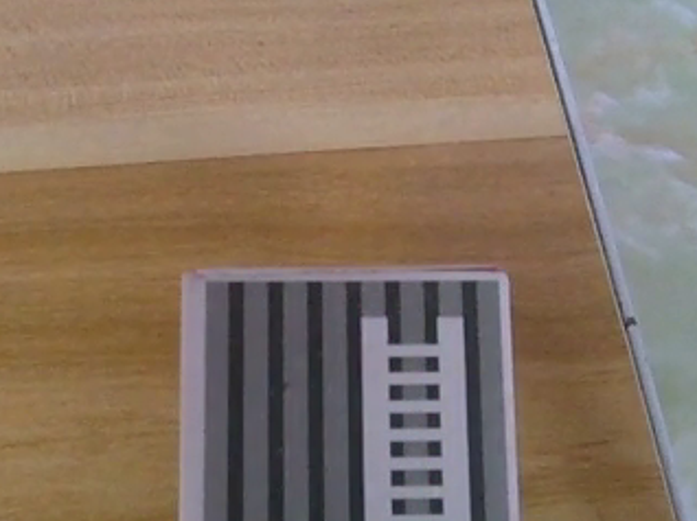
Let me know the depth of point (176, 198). 5.9 inches
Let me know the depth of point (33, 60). 6.3 inches
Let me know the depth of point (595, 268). 5.8 inches
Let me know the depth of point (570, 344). 5.5 inches
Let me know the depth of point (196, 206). 5.8 inches
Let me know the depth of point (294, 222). 5.8 inches
